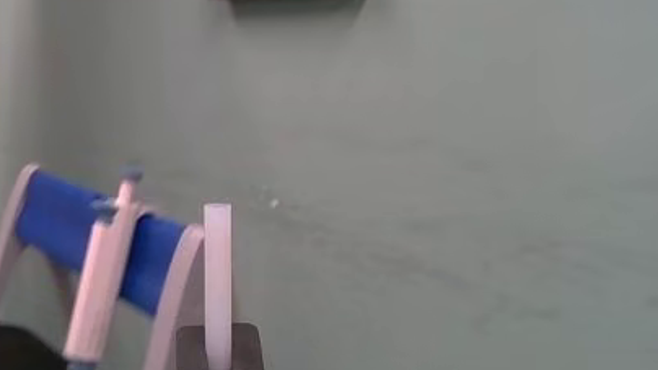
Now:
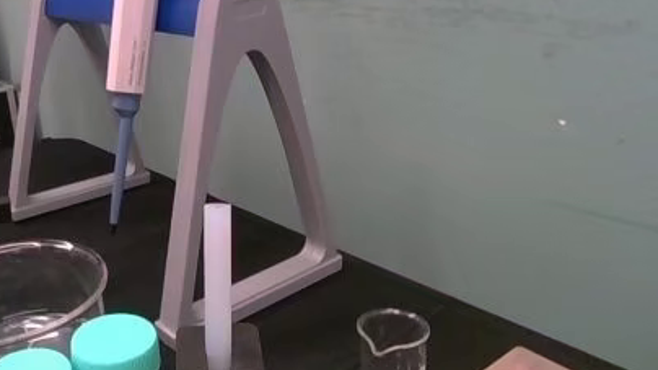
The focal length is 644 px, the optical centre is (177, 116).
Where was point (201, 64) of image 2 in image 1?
[158, 354]
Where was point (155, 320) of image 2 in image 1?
out of view
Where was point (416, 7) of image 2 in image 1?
[364, 250]
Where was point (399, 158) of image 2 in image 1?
out of view
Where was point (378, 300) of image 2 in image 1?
out of view
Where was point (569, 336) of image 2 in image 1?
out of view
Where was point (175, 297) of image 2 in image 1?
out of view
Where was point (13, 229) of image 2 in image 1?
out of view
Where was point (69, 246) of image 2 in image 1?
out of view
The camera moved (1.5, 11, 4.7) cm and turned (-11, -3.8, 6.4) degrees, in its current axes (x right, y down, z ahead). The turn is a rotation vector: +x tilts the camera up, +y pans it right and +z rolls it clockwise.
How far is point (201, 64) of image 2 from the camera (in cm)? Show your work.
Same point in image 1: (158, 354)
Lens distortion: small
Without the rotation = (158, 354) rotated by (11, 3.8, -6.4) degrees = (219, 220)
Parallax in y = 220 − 64 = 156 px
Pixels from centre = 220 − 116 = 104 px
Depth = (focal length × move down − pixels from centre × move ahead) ÷ parallax = (644 × 11 − 104 × 4.7) ÷ 156 = (7084 − 488.8) ÷ 156 = 6595.2 ÷ 156 = 42.3 cm
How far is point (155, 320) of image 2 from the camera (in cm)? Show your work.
Same point in image 1: out of view, so can't triangulate
Estimated depth ≈ 47.4 cm
